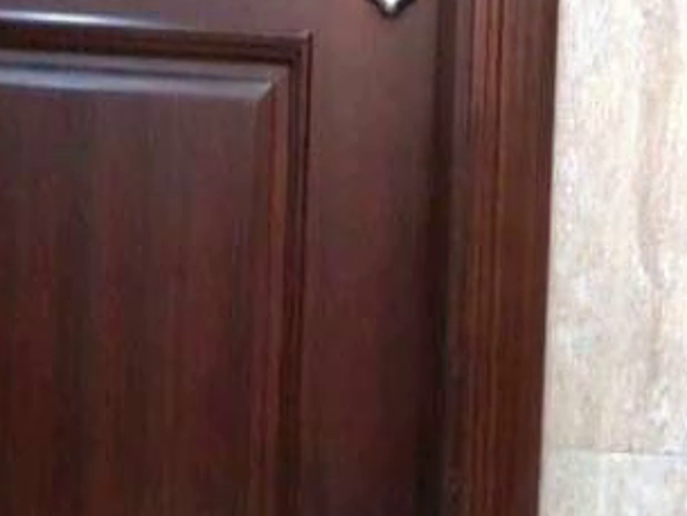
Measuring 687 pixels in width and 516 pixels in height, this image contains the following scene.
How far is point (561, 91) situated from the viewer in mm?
579

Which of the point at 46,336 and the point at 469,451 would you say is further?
the point at 46,336

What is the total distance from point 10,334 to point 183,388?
156 millimetres

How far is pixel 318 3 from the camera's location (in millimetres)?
674

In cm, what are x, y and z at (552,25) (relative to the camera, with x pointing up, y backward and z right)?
(12.9, -56.6, 15.8)

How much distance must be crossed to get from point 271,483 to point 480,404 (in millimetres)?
209

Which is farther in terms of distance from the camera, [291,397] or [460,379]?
[291,397]

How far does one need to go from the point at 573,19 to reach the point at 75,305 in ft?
1.487

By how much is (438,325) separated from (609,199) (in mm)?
153

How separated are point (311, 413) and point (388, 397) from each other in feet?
0.229

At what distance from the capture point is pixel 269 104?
66.8 centimetres

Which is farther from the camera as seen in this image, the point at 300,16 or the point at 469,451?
the point at 300,16

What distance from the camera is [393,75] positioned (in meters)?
0.673

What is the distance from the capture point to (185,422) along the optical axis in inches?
25.73

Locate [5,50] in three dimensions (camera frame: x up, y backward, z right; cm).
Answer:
(13.3, -66.0, -29.3)

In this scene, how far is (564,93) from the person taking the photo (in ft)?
1.900

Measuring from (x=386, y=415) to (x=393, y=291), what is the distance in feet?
0.275

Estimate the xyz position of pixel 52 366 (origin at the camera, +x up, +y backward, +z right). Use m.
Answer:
(-0.073, -0.651, -0.257)

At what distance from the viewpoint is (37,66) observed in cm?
66.1

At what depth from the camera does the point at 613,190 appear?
1.887ft

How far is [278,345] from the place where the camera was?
0.659 meters
